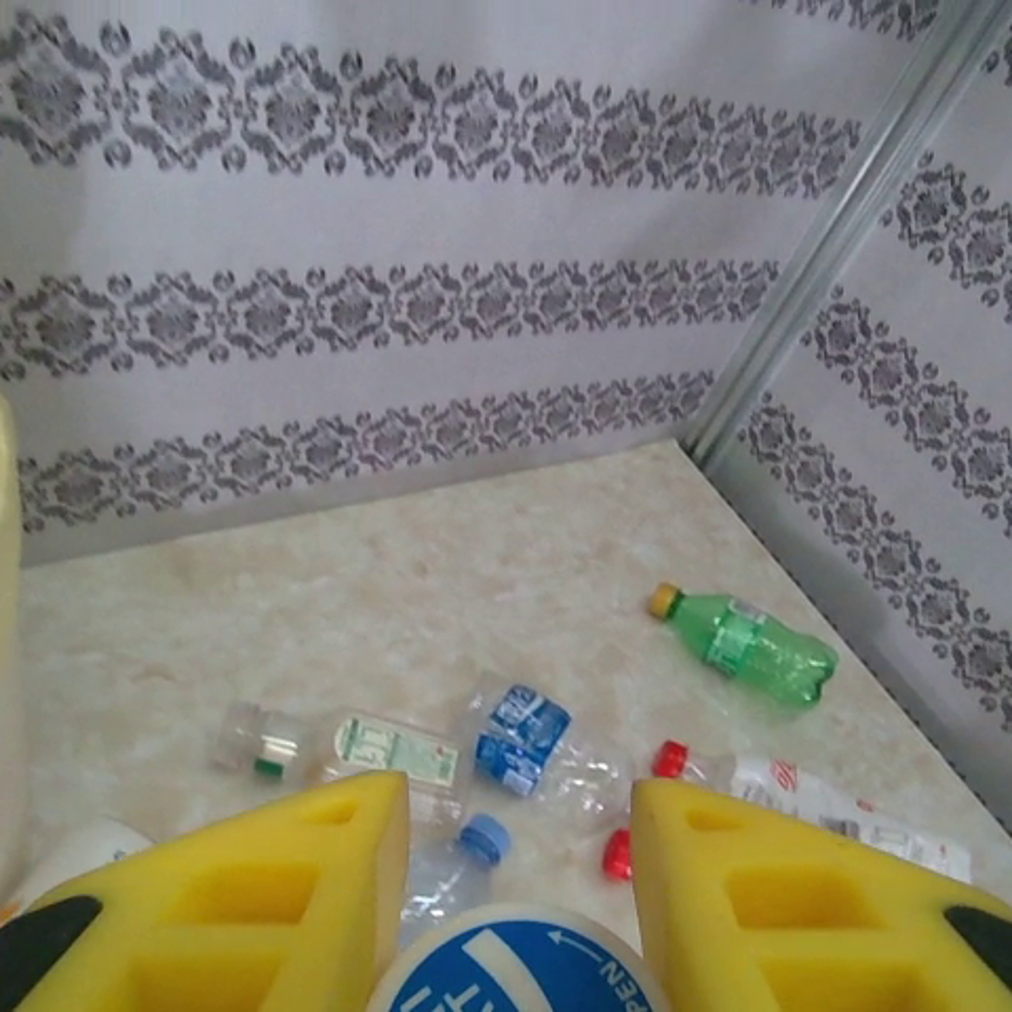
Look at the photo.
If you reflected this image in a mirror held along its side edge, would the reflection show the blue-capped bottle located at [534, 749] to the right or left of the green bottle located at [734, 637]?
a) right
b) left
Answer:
a)
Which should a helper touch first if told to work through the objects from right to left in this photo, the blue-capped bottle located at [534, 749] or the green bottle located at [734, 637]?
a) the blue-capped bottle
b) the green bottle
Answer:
b)
